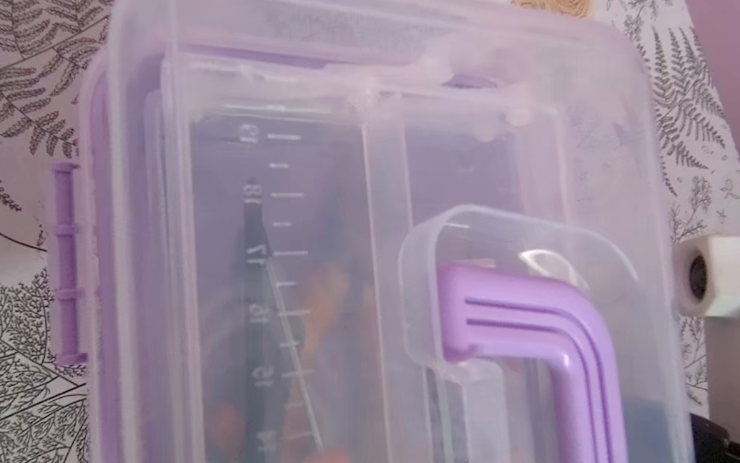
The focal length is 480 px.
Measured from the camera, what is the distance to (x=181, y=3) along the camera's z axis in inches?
3.64

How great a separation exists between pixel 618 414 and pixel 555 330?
2.7 cm

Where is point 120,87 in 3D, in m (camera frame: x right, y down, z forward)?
(-0.047, -0.025, 0.086)

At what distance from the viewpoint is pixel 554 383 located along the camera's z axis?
4.82 inches

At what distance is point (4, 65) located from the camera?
0.173m

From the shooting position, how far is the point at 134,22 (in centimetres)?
8.7

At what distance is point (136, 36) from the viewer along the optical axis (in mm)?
88

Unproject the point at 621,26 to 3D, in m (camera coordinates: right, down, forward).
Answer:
(0.167, -0.129, 0.353)

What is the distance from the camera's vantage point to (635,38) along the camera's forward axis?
360 mm

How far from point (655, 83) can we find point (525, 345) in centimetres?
32.0

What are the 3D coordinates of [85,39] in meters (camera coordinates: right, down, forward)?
(-0.118, -0.074, 0.188)

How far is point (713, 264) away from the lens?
0.685 ft

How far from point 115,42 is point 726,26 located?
502 mm

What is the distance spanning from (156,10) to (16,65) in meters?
0.131

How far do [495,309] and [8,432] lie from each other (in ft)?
0.574

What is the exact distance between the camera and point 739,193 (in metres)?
0.398

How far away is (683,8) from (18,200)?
1.472ft

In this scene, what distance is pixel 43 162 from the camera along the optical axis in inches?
6.90
